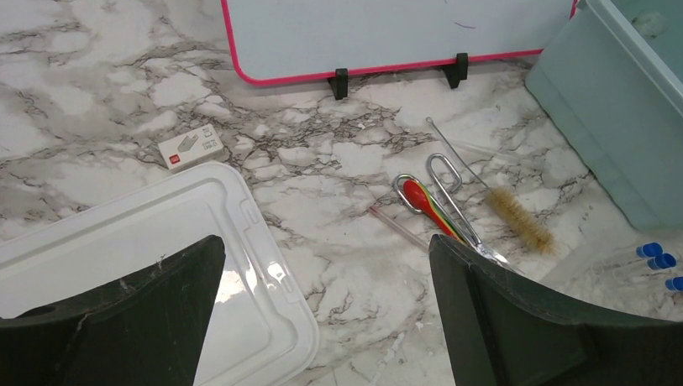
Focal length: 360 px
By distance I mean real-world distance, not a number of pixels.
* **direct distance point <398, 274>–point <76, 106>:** 36.7 cm
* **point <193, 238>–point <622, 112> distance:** 44.8 cm
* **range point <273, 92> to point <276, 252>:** 18.3 cm
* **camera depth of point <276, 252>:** 34.2 cm
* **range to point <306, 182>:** 38.3 cm
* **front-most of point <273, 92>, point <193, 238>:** point <193, 238>
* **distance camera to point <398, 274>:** 36.7 cm
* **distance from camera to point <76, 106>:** 36.8 cm
